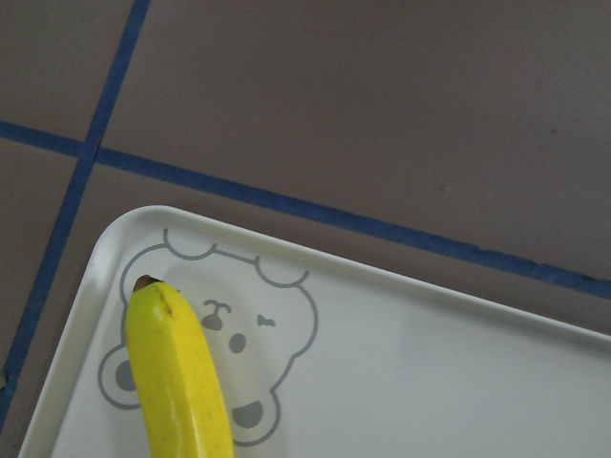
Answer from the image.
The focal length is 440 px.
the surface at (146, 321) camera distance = 21.5 centimetres
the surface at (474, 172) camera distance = 25.7 centimetres
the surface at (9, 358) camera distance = 24.6 centimetres
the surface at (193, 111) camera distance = 26.5 centimetres
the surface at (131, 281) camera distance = 24.9 centimetres
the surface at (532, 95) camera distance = 26.2 centimetres
